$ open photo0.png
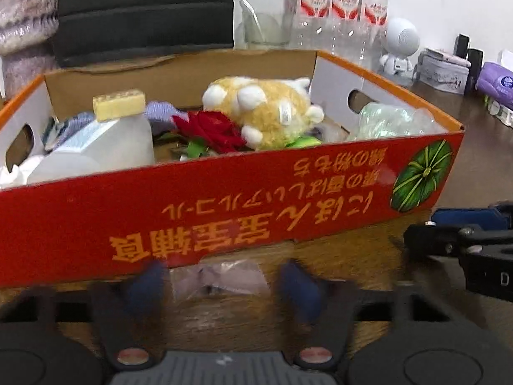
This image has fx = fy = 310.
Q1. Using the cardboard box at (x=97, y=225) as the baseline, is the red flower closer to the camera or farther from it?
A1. Farther.

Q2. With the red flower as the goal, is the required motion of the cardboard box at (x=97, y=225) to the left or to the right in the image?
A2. Right.

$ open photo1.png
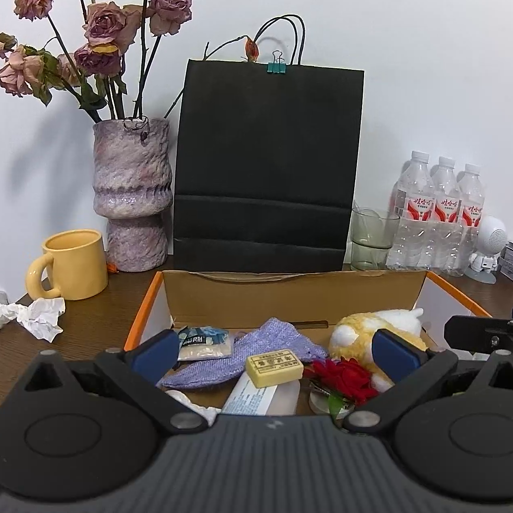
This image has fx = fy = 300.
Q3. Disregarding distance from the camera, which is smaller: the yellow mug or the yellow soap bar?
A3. The yellow soap bar.

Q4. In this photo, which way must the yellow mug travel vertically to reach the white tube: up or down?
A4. Down.

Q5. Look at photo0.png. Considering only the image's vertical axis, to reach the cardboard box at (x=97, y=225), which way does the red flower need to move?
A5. Down.

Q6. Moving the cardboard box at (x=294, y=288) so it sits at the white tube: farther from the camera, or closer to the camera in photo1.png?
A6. Closer.

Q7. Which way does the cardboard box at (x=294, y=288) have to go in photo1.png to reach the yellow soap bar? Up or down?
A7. Down.

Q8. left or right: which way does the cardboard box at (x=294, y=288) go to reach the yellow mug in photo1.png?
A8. Left.

